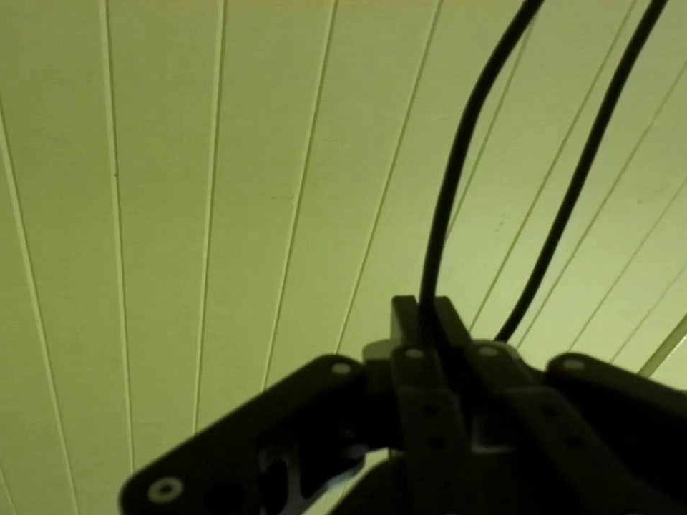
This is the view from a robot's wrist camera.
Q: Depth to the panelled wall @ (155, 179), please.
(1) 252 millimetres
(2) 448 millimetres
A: (2)
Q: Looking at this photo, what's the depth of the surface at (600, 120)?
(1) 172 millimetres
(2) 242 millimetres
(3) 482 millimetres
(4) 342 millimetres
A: (3)
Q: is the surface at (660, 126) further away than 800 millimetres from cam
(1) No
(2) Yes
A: (1)
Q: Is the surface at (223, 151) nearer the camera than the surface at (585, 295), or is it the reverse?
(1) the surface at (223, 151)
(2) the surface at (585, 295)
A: (1)
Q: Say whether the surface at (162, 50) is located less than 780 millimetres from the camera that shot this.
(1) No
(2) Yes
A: (2)
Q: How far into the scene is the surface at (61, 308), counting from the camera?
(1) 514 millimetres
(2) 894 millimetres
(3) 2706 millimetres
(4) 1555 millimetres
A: (1)
